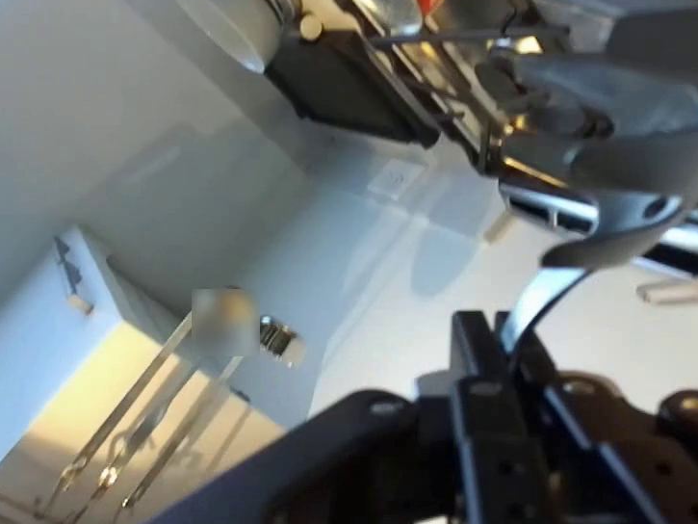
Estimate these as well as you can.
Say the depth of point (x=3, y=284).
1409 millimeters
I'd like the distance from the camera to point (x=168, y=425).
916 millimeters
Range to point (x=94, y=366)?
869 millimeters
